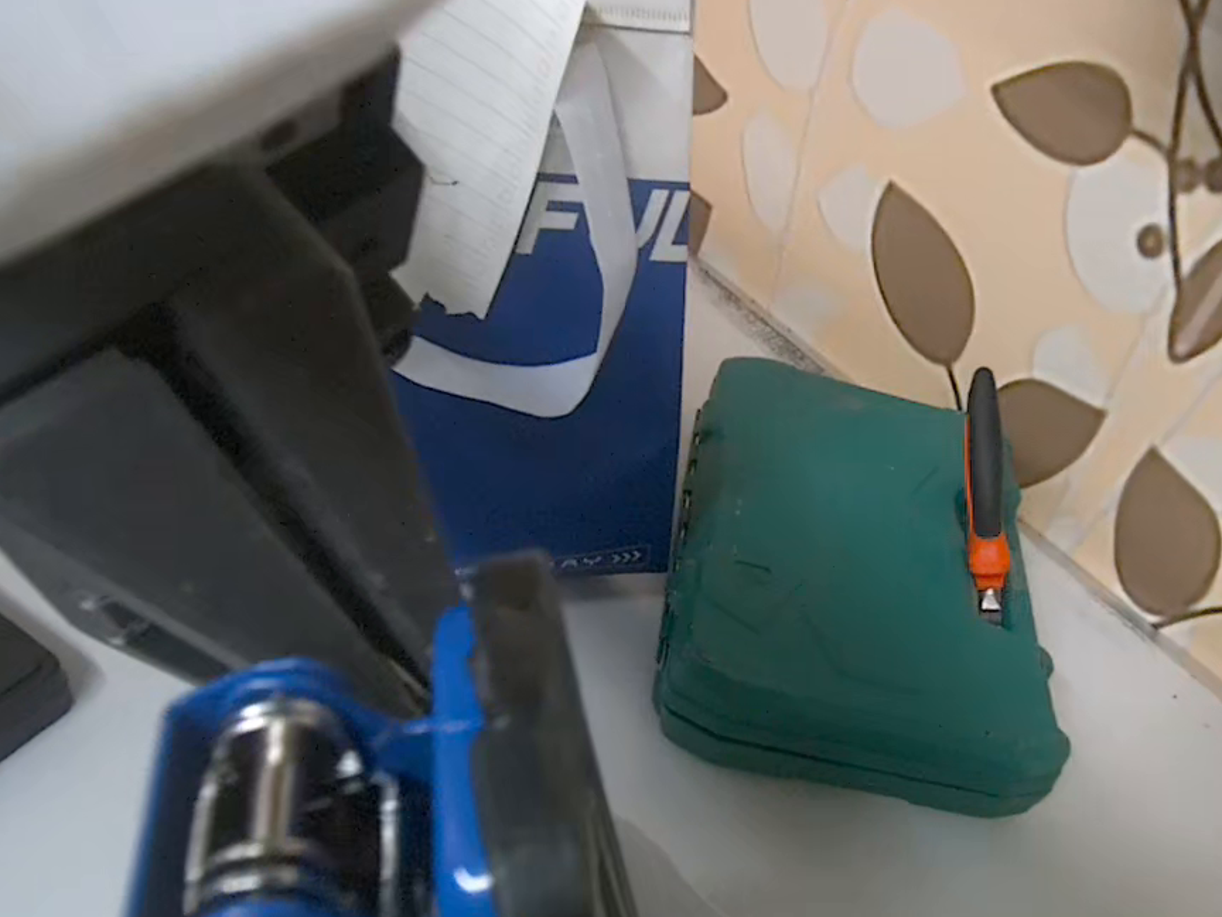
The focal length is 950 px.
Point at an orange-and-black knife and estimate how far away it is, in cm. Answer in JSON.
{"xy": [985, 469], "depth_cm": 50.4}
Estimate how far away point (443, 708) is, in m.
0.10
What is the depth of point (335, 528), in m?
0.13
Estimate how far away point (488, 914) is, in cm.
8.6
